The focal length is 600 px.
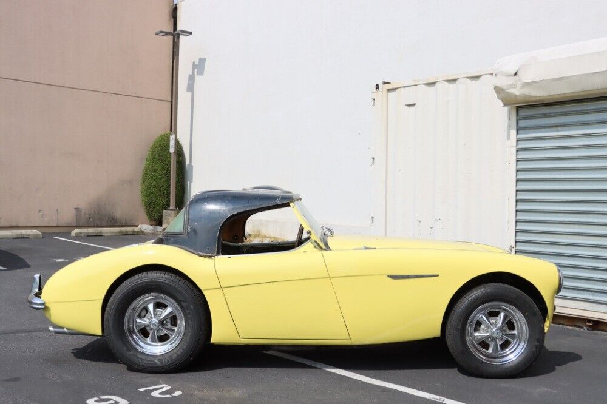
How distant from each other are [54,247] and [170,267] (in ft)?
29.7

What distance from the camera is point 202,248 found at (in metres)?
4.56

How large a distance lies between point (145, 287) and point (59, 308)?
0.67 metres

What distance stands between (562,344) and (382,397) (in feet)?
7.98

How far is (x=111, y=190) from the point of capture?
16500 mm

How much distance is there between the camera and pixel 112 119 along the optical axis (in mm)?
16375

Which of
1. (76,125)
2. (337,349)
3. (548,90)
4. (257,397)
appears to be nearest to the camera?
(257,397)

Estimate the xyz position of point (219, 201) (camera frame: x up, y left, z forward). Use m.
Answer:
(0.01, 0.65, 4.69)

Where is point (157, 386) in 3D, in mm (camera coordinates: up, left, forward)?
(-1266, 1000, 4121)

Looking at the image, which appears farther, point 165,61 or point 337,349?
point 165,61

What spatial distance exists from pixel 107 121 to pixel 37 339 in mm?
11781

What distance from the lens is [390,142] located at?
7754mm

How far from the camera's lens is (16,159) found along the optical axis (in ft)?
48.8

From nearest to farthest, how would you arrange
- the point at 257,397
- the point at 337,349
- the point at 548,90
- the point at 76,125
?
the point at 257,397
the point at 337,349
the point at 548,90
the point at 76,125

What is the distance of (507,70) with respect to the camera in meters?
6.48

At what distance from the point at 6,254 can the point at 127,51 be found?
24.4ft

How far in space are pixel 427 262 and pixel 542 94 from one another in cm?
295

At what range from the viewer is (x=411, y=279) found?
4.41m

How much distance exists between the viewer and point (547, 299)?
4445 millimetres

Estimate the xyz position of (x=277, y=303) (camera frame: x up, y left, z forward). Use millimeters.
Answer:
(-737, 192, 4387)

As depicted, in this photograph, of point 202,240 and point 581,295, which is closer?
point 202,240

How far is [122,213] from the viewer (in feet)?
55.1

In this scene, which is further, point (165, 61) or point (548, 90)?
point (165, 61)
